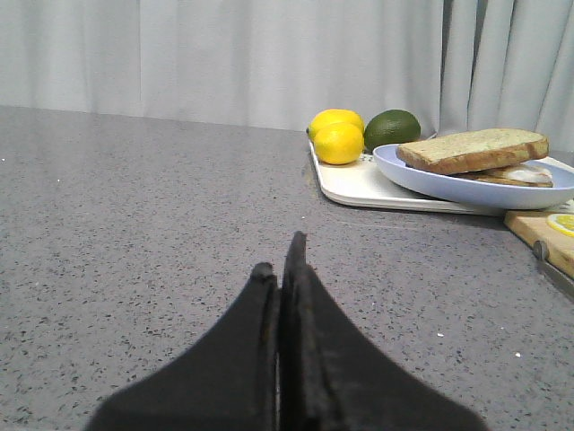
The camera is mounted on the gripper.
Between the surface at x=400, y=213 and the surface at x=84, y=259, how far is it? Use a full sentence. Going straight from the surface at x=84, y=259 to the surface at x=400, y=213 covers 29.3 centimeters.
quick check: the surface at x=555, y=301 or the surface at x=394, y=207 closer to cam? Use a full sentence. In this photo, of the surface at x=555, y=301 and the surface at x=394, y=207, the one closer to the camera is the surface at x=555, y=301.
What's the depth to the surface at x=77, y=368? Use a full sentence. Along the camera's viewing axis, the surface at x=77, y=368 is 21.7 centimeters out.
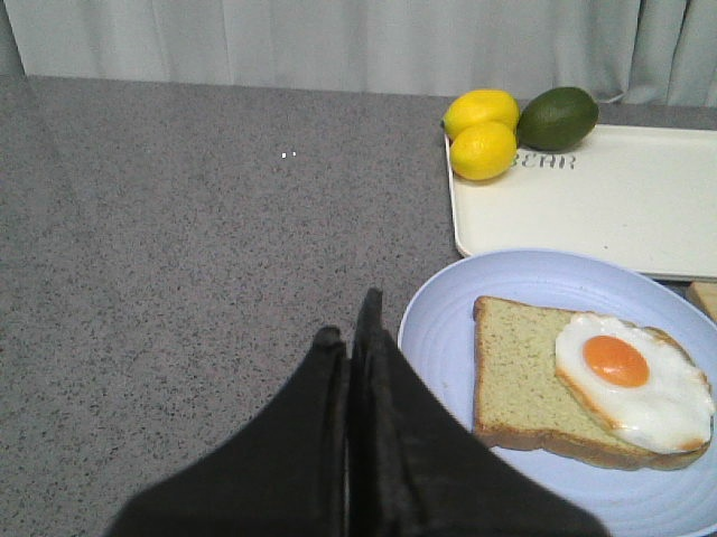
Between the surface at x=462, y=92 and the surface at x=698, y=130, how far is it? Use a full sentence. Going straight from the surface at x=698, y=130 to the surface at x=462, y=92 covers 28.6 centimeters.
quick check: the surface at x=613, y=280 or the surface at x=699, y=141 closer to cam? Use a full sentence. In this photo, of the surface at x=613, y=280 and the surface at x=699, y=141, the one closer to the camera is the surface at x=613, y=280.
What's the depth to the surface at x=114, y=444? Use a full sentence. Along the camera's viewing axis, the surface at x=114, y=444 is 33.6 centimeters out.
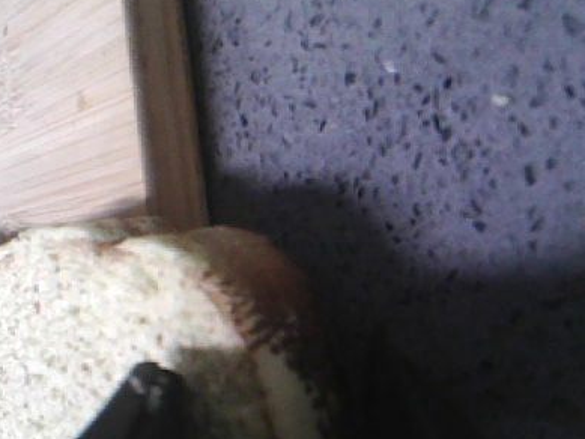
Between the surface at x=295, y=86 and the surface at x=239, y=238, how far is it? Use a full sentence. Going straight from the surface at x=239, y=238 to the surface at x=295, y=86 covers 3.6 centimeters.
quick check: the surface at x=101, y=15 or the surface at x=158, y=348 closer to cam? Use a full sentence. In this photo, of the surface at x=101, y=15 and the surface at x=158, y=348, the one closer to the camera is the surface at x=158, y=348.
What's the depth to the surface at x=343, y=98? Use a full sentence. Along the camera's viewing axis, the surface at x=343, y=98 is 14.0 centimeters out.
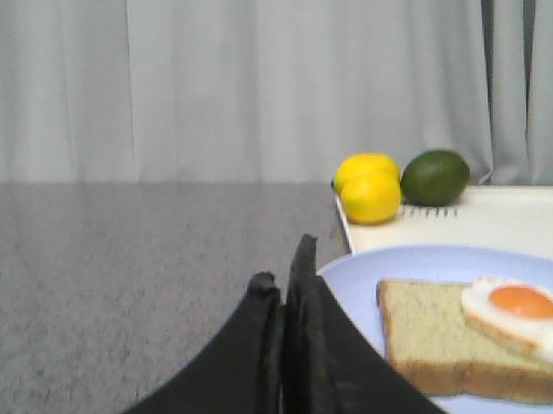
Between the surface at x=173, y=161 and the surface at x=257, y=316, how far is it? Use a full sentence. Going straight from the surface at x=257, y=316 to the surface at x=173, y=161 covers 71.7 centimeters.
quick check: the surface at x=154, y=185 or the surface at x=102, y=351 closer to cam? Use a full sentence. In this photo, of the surface at x=154, y=185 and the surface at x=102, y=351, the one closer to the camera is the surface at x=102, y=351.
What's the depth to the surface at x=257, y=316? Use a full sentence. Along the camera's viewing axis, the surface at x=257, y=316 is 10.2 centimeters out.
